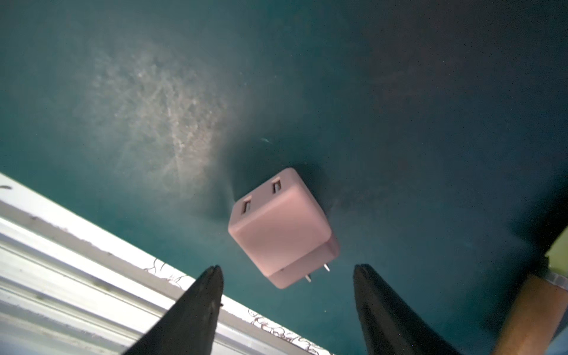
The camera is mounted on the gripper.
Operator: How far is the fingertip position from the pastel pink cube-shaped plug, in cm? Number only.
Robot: 2.8
